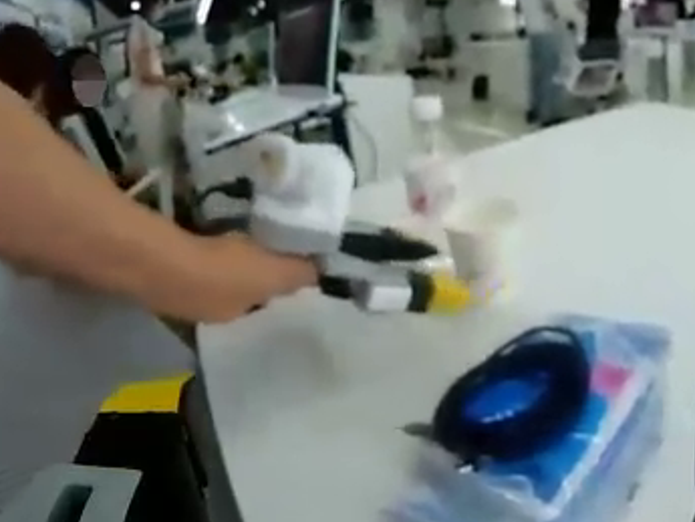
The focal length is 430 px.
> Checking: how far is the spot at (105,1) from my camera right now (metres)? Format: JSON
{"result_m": 3.751}
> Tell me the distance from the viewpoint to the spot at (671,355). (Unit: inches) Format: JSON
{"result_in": 9.9}
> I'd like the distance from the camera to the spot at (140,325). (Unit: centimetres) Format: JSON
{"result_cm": 35.6}
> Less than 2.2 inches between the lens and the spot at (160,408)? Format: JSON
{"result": false}
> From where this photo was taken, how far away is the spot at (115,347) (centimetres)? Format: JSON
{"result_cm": 32.1}
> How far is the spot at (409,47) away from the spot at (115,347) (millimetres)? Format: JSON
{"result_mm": 5176}
